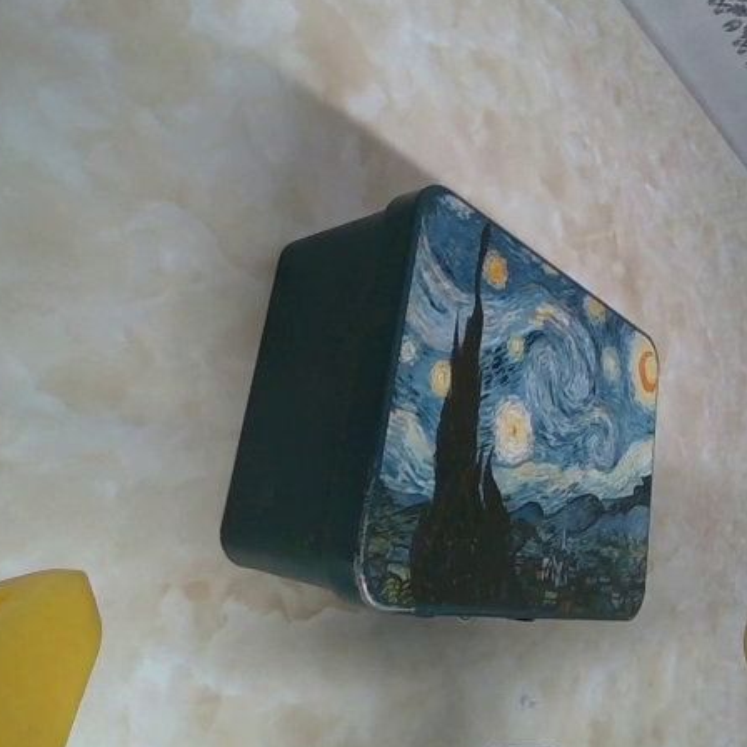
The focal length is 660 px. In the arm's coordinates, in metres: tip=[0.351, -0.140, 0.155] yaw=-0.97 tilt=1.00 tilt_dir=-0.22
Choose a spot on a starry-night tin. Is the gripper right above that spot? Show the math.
Starry-night tin: pixel (449, 437)
Where the gripper would land: (52, 537)
Offset right in the image ≈ 0.084 m
Offset up in the image ≈ 0.030 m
Image right, in the arm's axes = (cos(yaw), sin(yaw)) = (cos(-0.97), sin(-0.97)) = (0.565, -0.825)
Image up, in the arm's axes = (-sin(yaw), cos(yaw)) = (0.825, 0.565)
Move = offset right × image right + offset up × image up = 0.084 × (0.565, -0.825) + 0.030 × (0.825, 0.565) = (0.072, -0.052) m
Goal = tip + move = (0.351, -0.140) + (0.072, -0.052) = (0.423, -0.192) m
Length of the move = √(0.072² + (-0.052)²) = 0.089 m
Lined up (within 0.02 m)? 0.089 ≥ 0.02, so no
